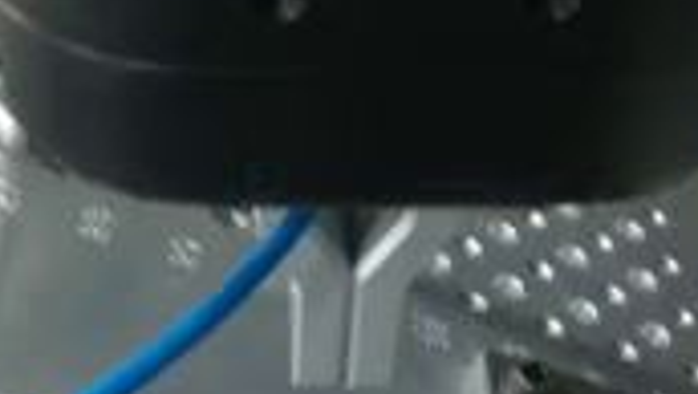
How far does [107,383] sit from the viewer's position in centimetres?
22.2

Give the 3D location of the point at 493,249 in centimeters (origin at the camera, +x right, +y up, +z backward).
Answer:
(3.6, -1.3, -31.1)

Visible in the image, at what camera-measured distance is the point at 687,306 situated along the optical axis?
0.327 m

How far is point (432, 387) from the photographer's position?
265 millimetres

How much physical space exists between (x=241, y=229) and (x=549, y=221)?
0.093 meters

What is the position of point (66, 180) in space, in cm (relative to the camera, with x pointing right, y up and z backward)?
(-6.1, 0.4, -26.6)

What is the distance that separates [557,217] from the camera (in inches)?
13.16

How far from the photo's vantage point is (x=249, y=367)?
247 millimetres

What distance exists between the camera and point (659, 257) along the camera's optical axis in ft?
1.112

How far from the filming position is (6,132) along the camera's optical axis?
0.270 meters

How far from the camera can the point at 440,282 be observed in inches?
11.56

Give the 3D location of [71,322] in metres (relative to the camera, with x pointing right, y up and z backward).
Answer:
(-0.054, -0.024, -0.237)

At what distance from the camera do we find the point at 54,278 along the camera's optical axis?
24.4cm
